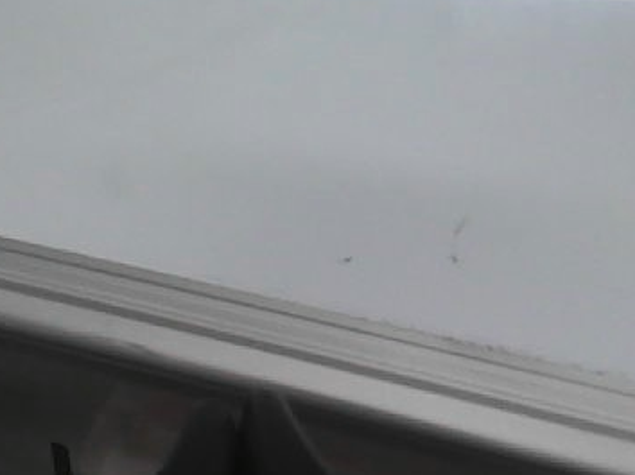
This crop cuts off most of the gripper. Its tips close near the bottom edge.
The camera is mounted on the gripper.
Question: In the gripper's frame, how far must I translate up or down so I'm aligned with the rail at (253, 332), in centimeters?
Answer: Down: 3.2 cm

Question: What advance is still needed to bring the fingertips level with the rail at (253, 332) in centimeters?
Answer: 9.7 cm

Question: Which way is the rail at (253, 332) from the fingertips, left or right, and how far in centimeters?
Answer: Right: 0.4 cm

